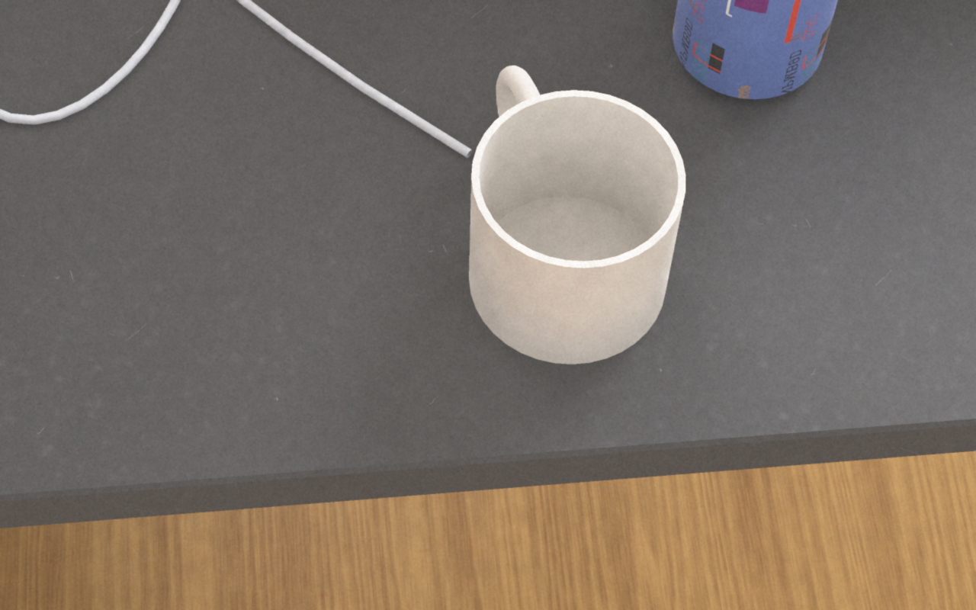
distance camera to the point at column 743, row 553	171.7 cm.
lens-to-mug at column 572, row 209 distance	84.6 cm.
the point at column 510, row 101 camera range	83.0 cm.
